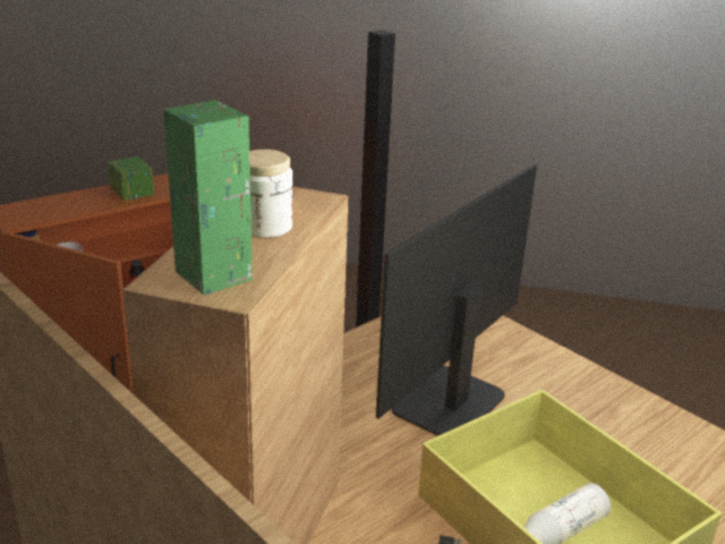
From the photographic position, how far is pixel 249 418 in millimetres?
1068

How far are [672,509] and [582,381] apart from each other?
18.63 inches

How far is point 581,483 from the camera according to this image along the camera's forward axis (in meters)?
1.606

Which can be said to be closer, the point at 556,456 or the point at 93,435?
the point at 93,435

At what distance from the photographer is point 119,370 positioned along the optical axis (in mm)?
2527

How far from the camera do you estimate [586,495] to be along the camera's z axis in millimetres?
1485

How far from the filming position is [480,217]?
164.3 cm

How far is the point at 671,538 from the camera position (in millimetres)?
1481

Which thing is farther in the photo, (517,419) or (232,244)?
(517,419)

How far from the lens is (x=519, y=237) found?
1835 millimetres

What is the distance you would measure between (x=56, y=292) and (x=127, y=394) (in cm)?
158.3

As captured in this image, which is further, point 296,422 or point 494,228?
point 494,228

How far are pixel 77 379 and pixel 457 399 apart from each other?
2.857 ft

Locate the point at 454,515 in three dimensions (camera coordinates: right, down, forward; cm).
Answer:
(16.0, 42.1, 148.2)

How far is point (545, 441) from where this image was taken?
168.9 cm

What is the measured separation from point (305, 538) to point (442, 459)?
0.877ft

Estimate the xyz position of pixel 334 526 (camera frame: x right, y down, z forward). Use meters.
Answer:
(-0.048, 0.443, 1.489)
